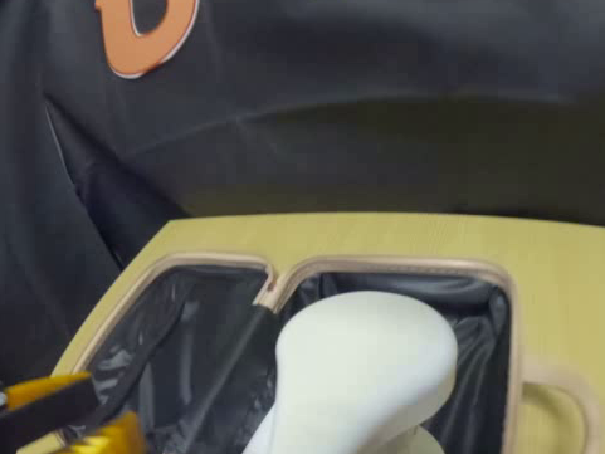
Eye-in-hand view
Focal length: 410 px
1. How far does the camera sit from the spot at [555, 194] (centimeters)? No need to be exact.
Around 46 centimeters.
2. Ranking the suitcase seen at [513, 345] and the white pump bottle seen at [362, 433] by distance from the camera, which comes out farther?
The suitcase.
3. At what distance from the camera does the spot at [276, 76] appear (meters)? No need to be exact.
Around 0.51 meters.
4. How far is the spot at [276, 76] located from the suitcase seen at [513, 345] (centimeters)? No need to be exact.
Around 47 centimeters.
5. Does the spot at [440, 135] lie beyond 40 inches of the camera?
Nope.
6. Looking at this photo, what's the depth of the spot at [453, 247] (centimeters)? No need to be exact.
Around 50 centimeters.
